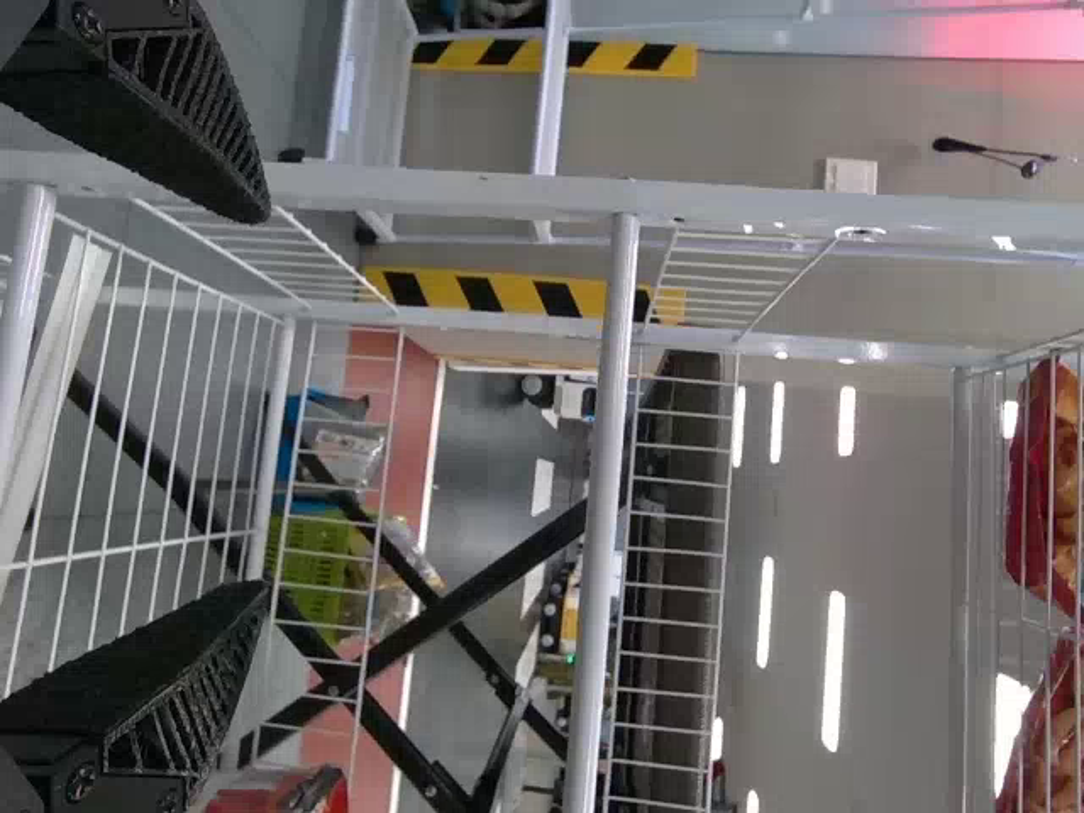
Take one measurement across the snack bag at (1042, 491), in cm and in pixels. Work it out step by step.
Actual size ≈ 14.7 cm
Edge pixels: (1041, 596), (1045, 361)
Apparent size = √((1045 - 1041)² + (596 - 361)²) = 235 px
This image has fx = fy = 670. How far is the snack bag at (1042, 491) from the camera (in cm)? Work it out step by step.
Depth = focal length · actual size / apparent size = 670 · 14.7 / 235 = 41.9 cm
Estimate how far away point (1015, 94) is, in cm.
152.8
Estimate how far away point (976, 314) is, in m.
1.460
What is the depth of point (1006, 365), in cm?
49.7
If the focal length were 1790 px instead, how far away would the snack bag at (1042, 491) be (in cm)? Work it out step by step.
Depth = focal length · actual size / apparent size = 1790 · 14.7 / 235 = 112.0 cm
